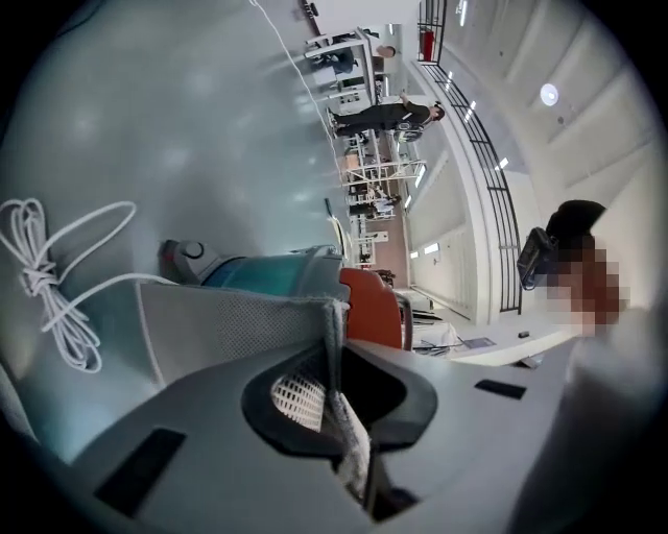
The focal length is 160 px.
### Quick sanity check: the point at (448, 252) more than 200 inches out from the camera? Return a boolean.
false

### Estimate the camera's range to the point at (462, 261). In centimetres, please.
277.1 centimetres

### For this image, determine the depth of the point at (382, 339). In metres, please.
0.146 metres

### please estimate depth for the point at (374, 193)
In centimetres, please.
410.9 centimetres

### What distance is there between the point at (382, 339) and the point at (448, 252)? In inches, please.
169.3 inches

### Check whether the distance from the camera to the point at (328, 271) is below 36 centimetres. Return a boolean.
true

